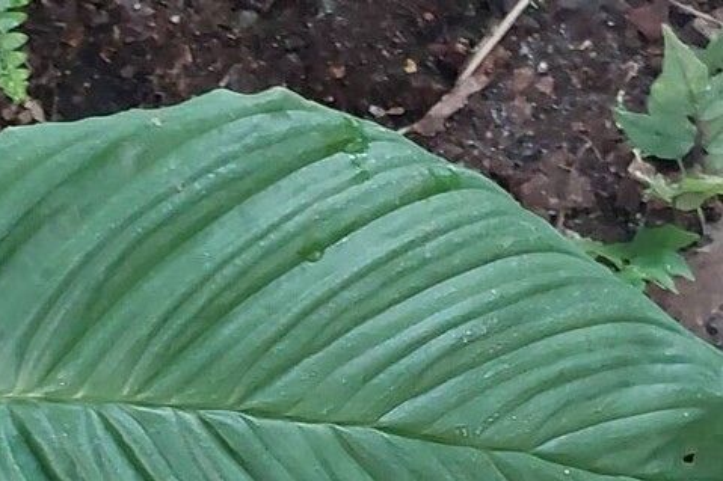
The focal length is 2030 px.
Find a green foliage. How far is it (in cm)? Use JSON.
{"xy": [646, 255], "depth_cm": 71.8}
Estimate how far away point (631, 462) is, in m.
0.631
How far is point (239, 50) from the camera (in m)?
0.748
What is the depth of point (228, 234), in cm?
60.0
